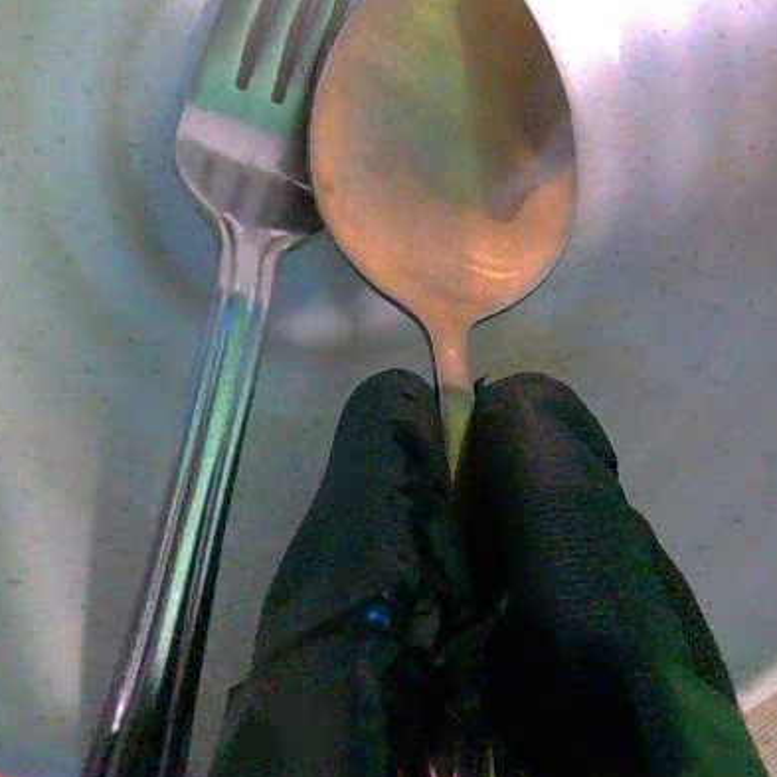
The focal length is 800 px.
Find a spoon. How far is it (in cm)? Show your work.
Position in the image: (441, 127)
Edges: (344, 254), (574, 136)
Size in the image = sqrt((574 - 344)^2 + (254 - 136)^2) = 259 px
True size: about 3.7 cm
Depth = focal length * true size / size in the image = 800 * 3.7 / 259 = 11.4 cm
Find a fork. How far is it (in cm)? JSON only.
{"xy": [240, 208], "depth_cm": 10.6}
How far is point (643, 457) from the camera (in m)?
0.112
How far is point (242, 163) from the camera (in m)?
0.106
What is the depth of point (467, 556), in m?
0.075
